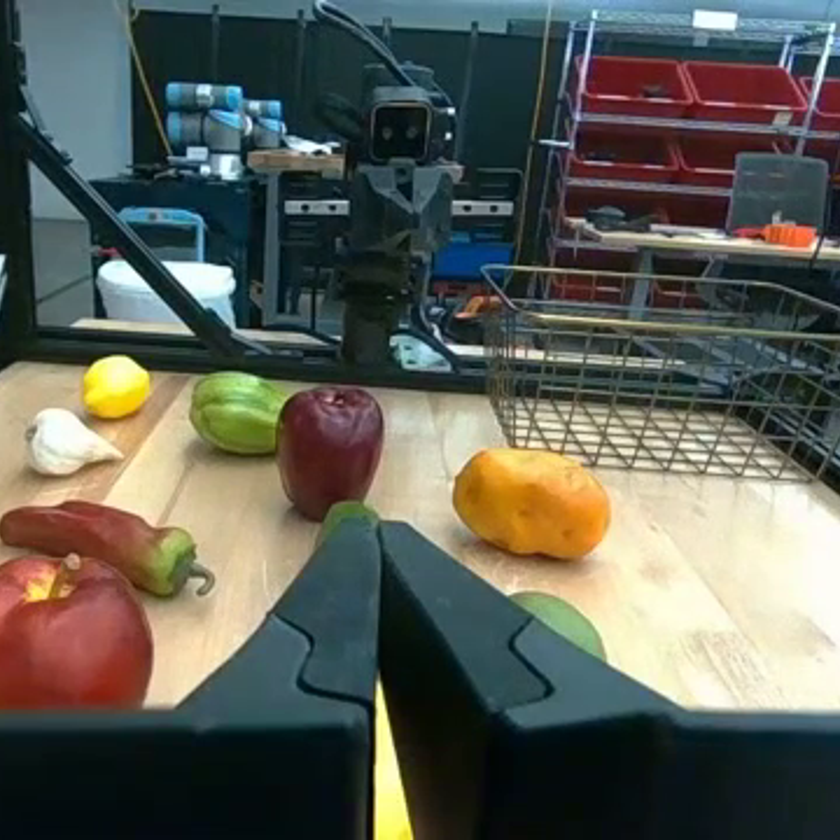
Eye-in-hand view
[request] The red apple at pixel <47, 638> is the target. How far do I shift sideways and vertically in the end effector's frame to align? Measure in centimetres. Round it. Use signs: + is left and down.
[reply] +10, +10
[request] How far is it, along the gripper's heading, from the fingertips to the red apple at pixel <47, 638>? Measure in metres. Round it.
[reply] 0.11
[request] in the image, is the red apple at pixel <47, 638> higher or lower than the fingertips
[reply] lower
